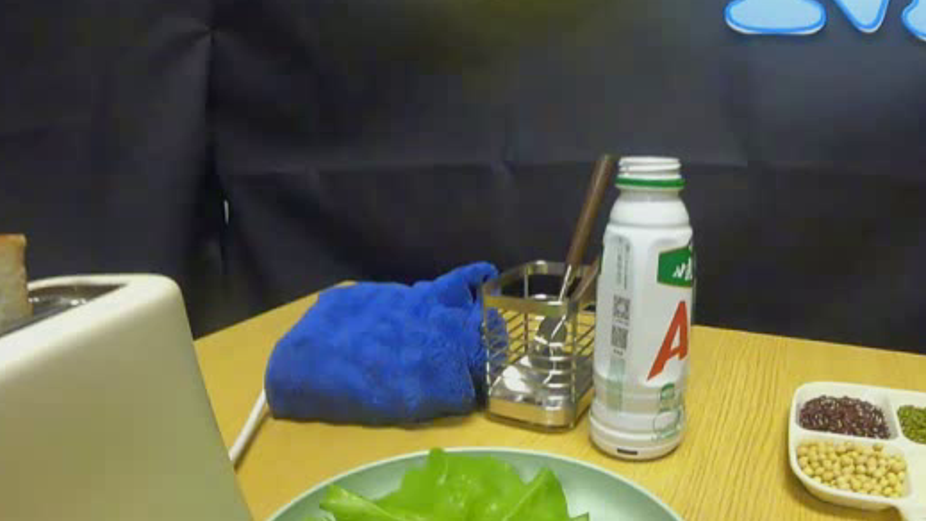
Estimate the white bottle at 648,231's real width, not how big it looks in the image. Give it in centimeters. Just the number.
5.7
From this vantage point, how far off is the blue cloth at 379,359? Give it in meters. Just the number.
0.410
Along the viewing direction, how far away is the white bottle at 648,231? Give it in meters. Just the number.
0.310
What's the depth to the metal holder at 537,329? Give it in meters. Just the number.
0.403
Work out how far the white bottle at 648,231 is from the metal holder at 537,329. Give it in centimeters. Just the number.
12.3
